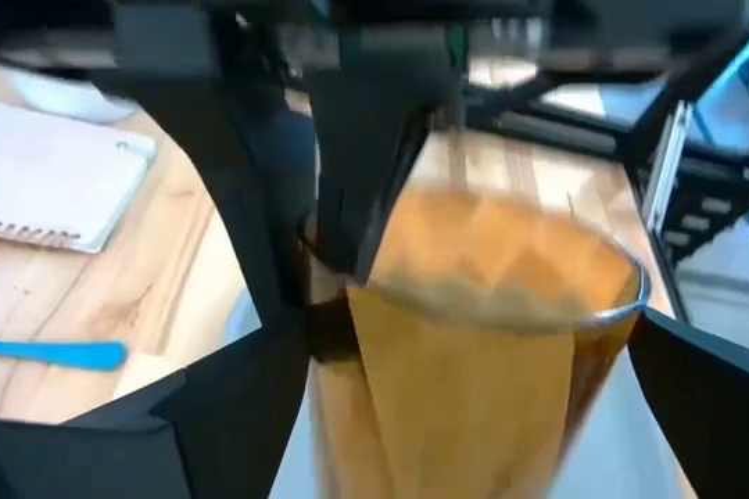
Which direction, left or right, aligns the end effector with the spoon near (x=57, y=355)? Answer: left
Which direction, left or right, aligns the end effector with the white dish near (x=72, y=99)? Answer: left
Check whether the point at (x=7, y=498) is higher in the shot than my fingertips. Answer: no
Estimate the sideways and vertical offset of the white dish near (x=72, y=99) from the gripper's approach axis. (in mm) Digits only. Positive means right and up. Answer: -320, 50
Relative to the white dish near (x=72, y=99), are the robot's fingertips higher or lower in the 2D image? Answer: lower
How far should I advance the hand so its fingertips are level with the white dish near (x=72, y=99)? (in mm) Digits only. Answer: 310
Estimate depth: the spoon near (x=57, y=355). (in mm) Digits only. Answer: 294
